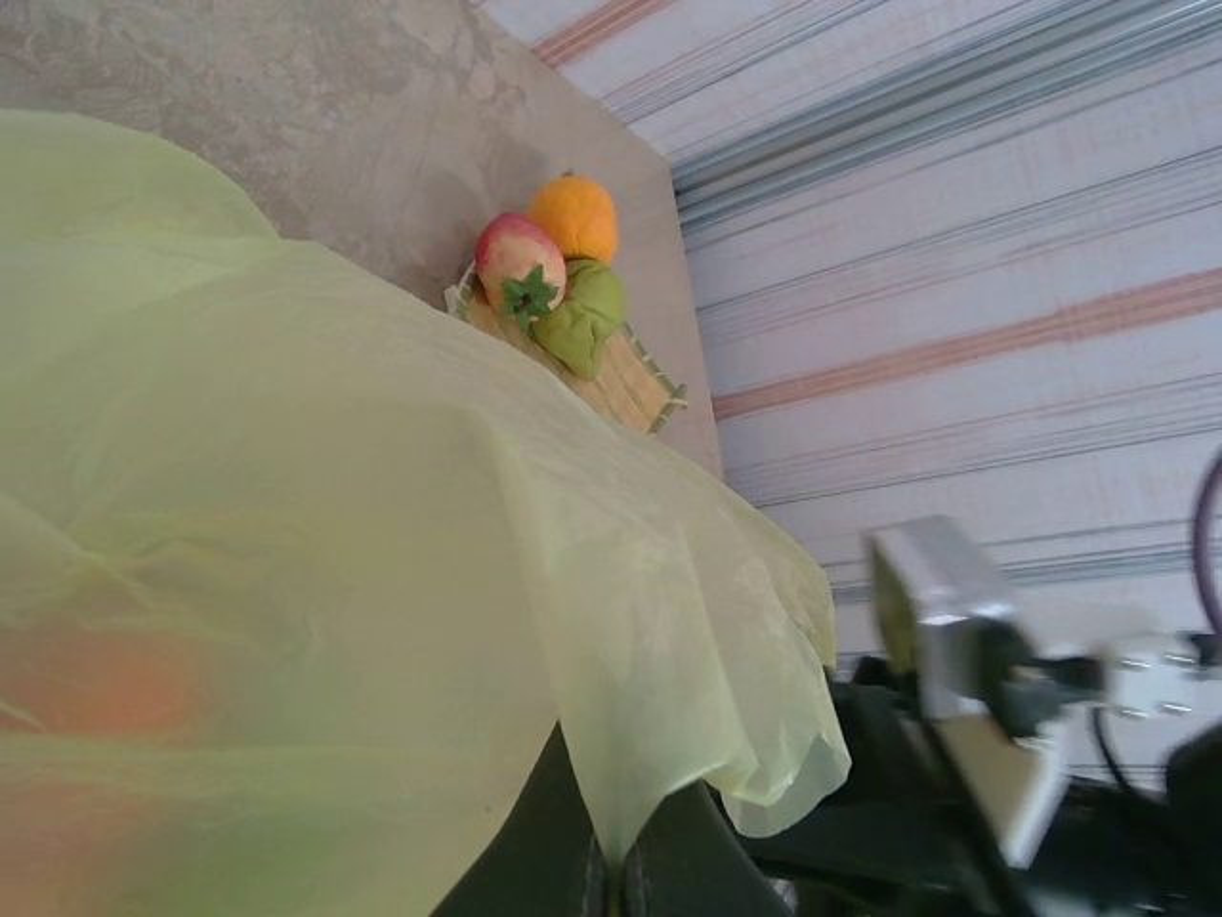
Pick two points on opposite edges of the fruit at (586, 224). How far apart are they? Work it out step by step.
Real size ≈ 6.3 cm
Endpoints: (551, 183), (613, 255)
Size in pixels = sqrt((613 - 551)^2 + (255 - 183)^2) = 95 px
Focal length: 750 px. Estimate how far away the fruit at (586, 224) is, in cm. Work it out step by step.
Depth = focal length * real size / size in pixels = 750 * 6.3 / 95 = 49.7 cm
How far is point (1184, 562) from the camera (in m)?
0.641
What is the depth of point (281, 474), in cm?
25.4
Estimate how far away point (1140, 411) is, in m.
0.657
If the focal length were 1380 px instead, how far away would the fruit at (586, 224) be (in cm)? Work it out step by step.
Depth = focal length * real size / size in pixels = 1380 * 6.3 / 95 = 91.5 cm
